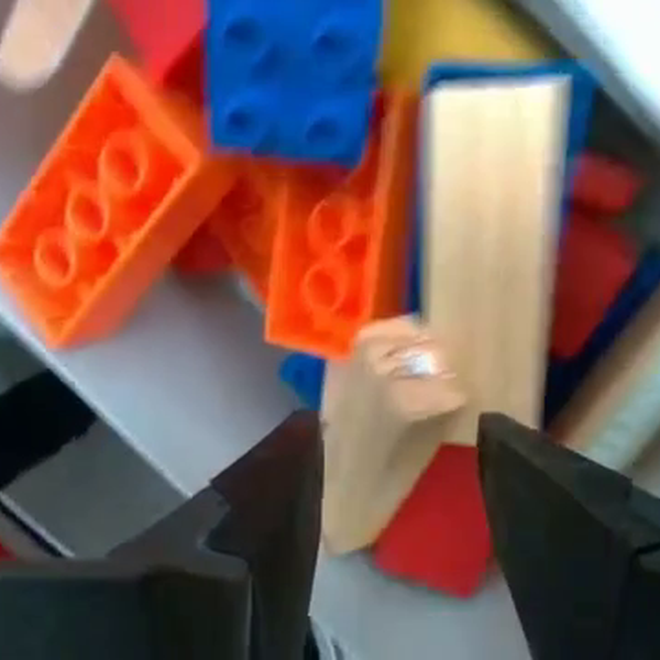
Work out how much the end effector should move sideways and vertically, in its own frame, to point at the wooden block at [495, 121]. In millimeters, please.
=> Move the gripper 17 mm to the right and 54 mm up.
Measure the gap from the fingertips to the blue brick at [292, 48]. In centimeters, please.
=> I'd put it at 7.4 cm.
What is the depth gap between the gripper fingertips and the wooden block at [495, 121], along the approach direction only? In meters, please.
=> Close to 0.023 m.
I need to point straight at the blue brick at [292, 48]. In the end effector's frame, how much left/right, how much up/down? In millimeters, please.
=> In the tool frame, pointing the fingers straight at the blue brick at [292, 48] calls for a shift of 21 mm to the left and 67 mm up.
